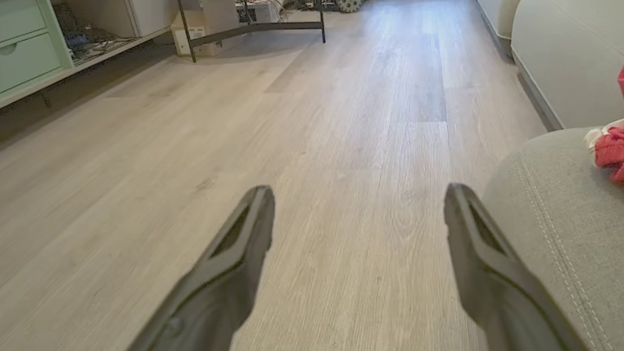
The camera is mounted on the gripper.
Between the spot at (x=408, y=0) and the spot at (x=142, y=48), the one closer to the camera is the spot at (x=142, y=48).
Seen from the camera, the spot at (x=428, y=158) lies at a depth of 1.17 m.
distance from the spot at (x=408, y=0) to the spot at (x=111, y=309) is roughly 3.17 m
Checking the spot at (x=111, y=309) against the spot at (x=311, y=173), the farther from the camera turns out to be the spot at (x=311, y=173).
